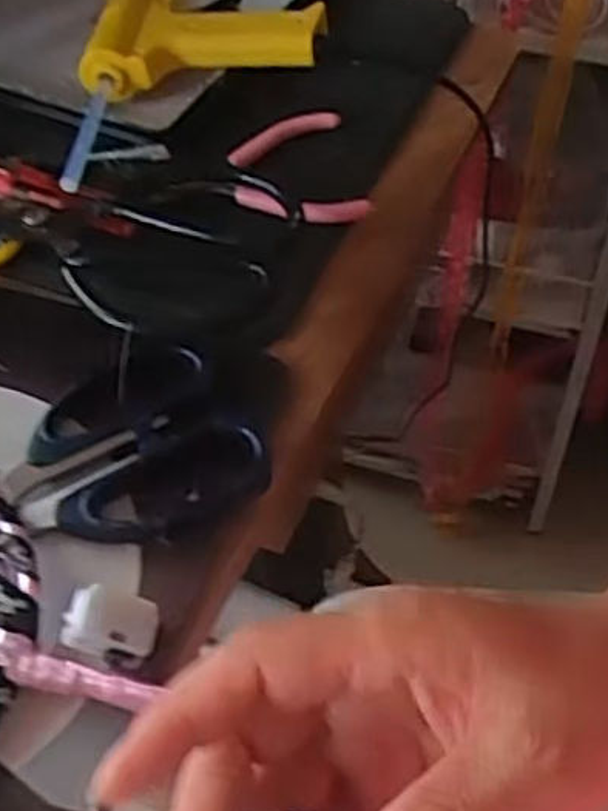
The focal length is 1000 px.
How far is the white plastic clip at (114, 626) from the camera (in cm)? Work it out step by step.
Opposite edges: (63, 613), (157, 638)
Actual span ≈ 3.1 cm
Span in pixels = √((157 - 63)² + (638 - 613)²) = 97 px
Distance = focal length × actual span / span in pixels = 1000 × 3.1 / 97 = 32.0 cm
